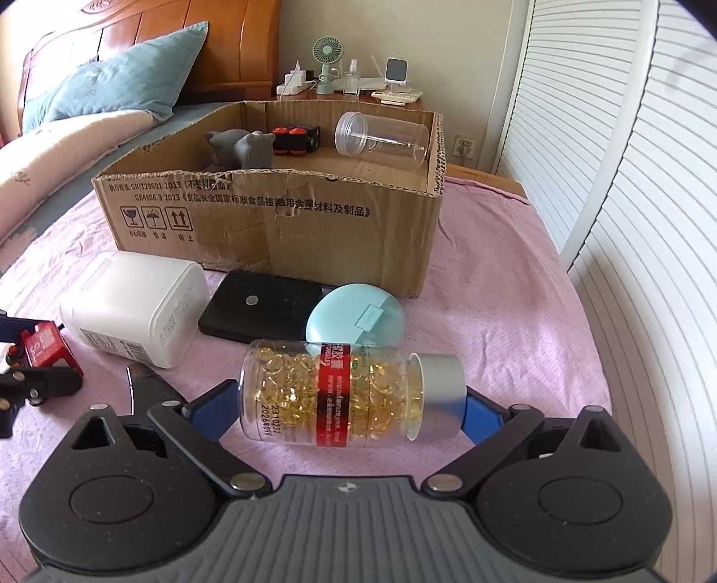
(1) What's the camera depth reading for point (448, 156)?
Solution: 118.8 centimeters.
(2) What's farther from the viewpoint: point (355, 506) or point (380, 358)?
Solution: Point (380, 358).
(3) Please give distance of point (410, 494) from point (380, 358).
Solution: 6.8 centimeters.
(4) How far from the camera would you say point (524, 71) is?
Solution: 80.0 centimeters.
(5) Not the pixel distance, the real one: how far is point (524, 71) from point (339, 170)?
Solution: 101.4 centimeters.
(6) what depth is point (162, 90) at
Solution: 74.8 centimeters.
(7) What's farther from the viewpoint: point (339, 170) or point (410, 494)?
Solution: Point (339, 170).
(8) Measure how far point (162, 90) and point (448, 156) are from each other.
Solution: 106.5 centimeters.
